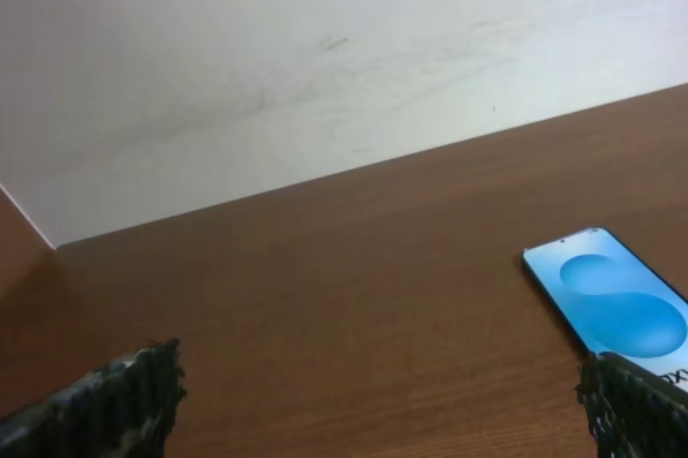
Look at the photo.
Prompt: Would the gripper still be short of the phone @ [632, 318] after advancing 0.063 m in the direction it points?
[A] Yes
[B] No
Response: [A] Yes

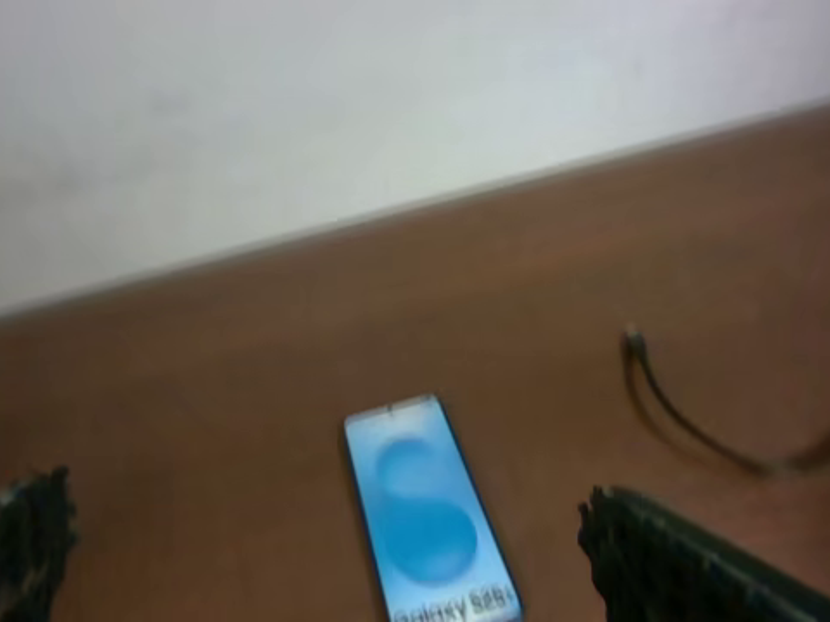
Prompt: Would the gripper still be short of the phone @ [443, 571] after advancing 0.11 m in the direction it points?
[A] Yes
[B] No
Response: [A] Yes

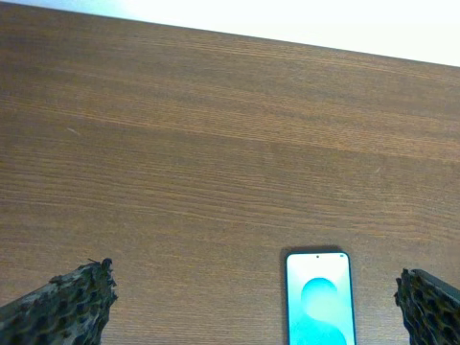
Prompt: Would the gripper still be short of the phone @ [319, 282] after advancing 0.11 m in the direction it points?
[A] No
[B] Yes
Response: [B] Yes

